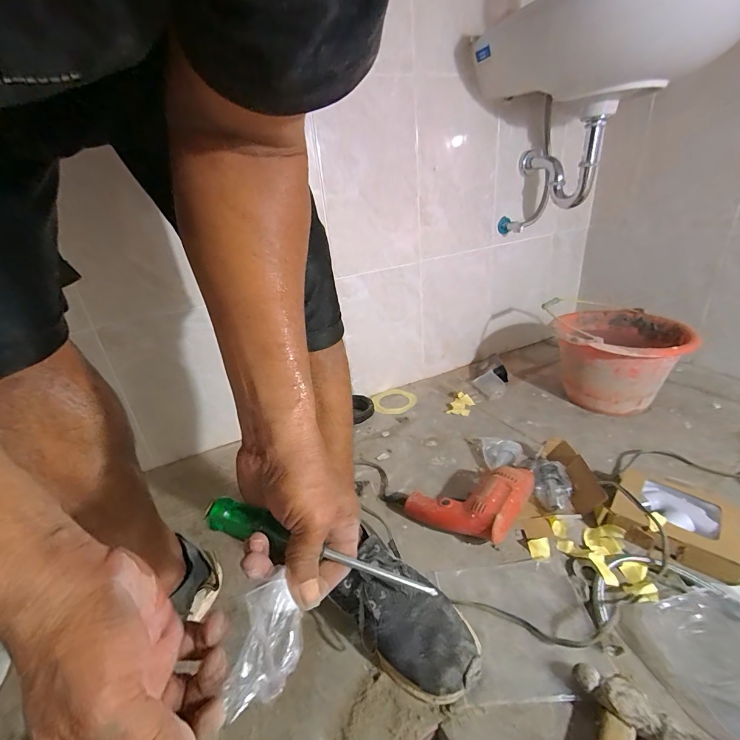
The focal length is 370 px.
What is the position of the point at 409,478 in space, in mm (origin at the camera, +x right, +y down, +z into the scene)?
(81, 220, 759)

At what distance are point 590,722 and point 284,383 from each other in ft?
1.598

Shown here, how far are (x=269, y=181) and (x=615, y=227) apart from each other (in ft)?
4.243

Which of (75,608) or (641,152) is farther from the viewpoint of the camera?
(641,152)

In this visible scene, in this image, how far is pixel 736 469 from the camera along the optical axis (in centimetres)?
71.0

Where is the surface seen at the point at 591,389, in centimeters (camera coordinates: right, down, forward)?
(54.5, 4.9, 91.9)

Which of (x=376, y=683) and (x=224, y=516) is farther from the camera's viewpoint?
(x=376, y=683)

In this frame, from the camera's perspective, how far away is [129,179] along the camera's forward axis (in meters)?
0.641

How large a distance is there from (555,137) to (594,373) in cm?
67.0

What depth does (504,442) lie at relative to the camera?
31.10 inches

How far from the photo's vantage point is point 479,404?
0.995 m

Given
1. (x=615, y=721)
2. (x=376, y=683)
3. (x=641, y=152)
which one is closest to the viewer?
(x=615, y=721)

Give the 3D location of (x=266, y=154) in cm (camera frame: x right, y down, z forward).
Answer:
(-7.3, -15.3, 26.5)

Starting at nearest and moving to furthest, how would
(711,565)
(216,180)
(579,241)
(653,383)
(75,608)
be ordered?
1. (75,608)
2. (216,180)
3. (711,565)
4. (653,383)
5. (579,241)

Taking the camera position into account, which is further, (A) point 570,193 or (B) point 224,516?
(A) point 570,193

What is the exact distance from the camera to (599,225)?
1.229 metres

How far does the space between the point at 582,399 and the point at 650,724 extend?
2.254ft

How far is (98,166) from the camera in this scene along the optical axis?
60.8 cm

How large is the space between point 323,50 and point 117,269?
662mm

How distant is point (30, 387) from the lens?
1.202ft

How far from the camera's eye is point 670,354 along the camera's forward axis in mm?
810

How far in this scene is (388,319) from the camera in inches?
40.51

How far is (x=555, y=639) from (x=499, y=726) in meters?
0.124
